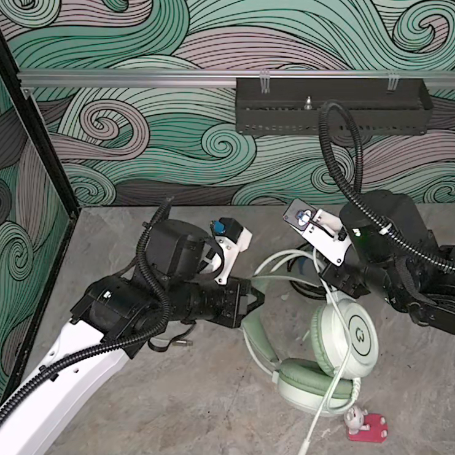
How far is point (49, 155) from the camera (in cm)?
112.5
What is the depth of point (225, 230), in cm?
62.5
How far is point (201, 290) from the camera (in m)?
0.584
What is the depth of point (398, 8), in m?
0.889
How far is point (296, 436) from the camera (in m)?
0.854
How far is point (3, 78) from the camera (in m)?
0.960
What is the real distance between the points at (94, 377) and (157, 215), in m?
0.193
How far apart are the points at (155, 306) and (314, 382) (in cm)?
21.3
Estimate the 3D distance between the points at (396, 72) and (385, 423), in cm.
73.3
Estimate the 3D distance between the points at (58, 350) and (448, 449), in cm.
72.8
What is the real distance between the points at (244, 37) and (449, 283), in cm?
72.7
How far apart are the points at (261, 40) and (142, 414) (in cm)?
79.5
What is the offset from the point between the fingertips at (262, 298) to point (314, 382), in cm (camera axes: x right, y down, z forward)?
6.5, 8.4, -15.4
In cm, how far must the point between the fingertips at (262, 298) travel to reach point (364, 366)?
20.9
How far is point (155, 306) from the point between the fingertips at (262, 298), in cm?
23.7
